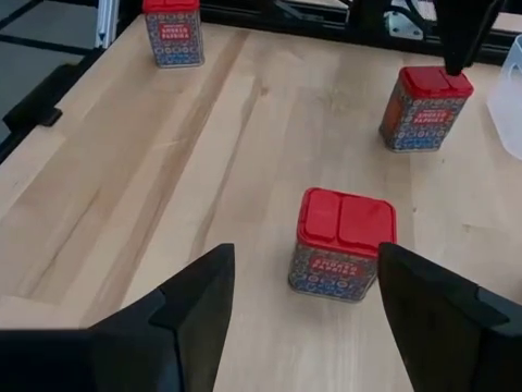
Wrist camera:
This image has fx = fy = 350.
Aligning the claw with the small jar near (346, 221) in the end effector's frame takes 3.9 cm to the right and 4.2 cm down.
